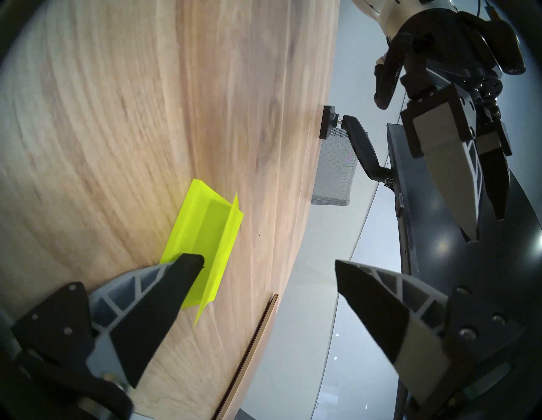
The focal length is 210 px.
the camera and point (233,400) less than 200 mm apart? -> nope
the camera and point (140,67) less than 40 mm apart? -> nope
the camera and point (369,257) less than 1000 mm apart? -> nope
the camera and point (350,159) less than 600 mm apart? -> nope
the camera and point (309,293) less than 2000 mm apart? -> nope
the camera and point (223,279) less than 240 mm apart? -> yep
